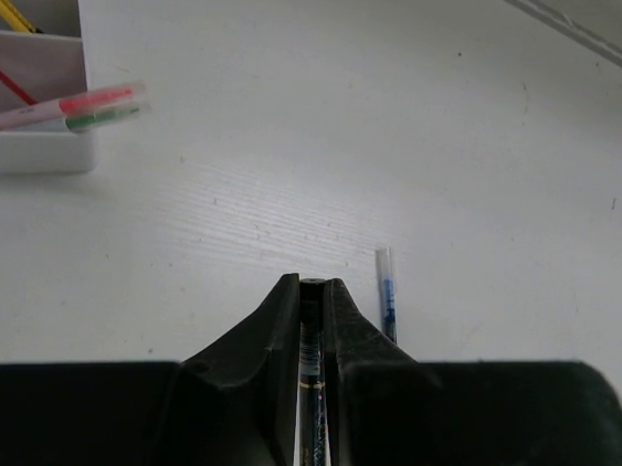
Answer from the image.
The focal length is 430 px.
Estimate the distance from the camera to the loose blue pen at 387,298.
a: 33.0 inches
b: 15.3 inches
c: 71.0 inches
b
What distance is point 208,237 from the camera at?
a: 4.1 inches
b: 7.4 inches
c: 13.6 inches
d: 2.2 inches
c
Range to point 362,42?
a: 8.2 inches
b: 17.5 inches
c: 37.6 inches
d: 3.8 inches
b
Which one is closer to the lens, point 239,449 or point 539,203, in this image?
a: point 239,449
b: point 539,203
a
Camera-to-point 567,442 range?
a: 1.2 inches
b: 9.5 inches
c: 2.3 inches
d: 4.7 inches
a
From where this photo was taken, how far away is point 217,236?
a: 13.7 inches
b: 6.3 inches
a
